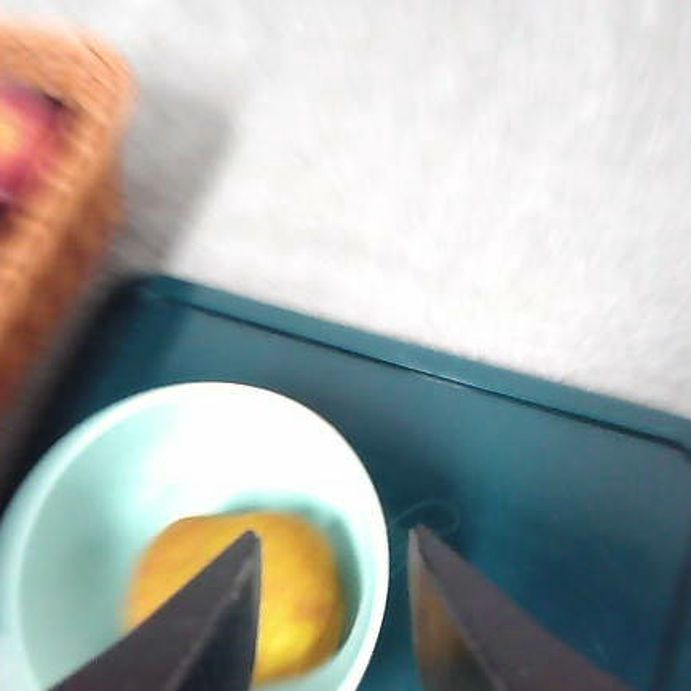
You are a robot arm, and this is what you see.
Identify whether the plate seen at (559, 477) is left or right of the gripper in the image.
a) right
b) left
a)
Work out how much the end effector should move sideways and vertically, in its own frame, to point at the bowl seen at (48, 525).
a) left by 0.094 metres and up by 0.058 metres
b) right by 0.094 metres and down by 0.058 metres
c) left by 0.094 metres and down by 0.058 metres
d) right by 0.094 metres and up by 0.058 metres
c)
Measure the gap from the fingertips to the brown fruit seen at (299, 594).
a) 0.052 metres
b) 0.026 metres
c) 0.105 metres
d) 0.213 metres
c)
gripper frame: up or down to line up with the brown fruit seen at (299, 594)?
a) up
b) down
b)
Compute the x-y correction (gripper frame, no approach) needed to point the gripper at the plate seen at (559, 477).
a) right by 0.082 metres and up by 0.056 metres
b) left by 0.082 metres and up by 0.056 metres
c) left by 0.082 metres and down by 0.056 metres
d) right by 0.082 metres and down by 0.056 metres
d)
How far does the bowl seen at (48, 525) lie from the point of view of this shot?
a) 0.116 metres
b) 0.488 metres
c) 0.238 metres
c)
